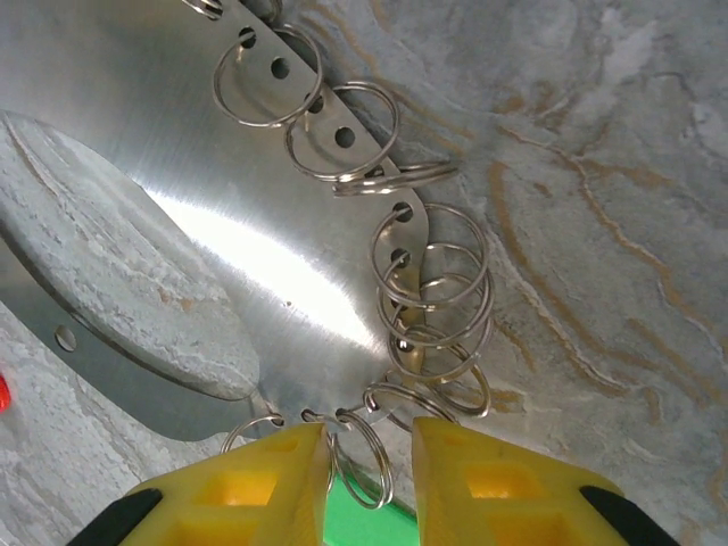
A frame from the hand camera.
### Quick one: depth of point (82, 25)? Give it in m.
0.108 metres.

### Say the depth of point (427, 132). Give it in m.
0.087 metres.

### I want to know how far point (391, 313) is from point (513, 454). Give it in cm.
3.9 centimetres.

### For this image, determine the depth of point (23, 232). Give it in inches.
5.3 inches.

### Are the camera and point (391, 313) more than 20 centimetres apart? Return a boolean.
False

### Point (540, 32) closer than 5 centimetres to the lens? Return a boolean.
False

